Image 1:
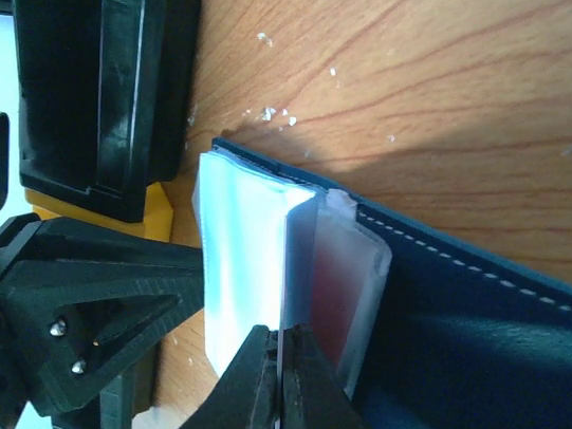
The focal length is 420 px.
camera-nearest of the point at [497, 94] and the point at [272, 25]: the point at [497, 94]
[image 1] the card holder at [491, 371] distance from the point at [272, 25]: 118 mm
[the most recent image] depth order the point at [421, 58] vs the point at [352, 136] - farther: the point at [352, 136]
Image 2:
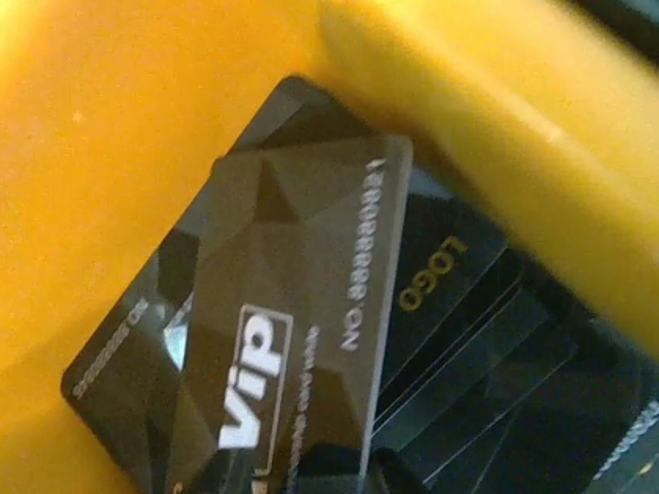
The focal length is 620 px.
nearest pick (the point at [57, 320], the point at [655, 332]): the point at [655, 332]
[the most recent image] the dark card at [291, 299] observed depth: 89 mm
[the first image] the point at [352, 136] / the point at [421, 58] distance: 27 mm
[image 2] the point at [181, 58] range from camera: 88 mm
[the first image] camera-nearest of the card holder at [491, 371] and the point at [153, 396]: the card holder at [491, 371]
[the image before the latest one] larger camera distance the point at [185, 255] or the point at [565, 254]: the point at [185, 255]
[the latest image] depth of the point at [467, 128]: 64 mm
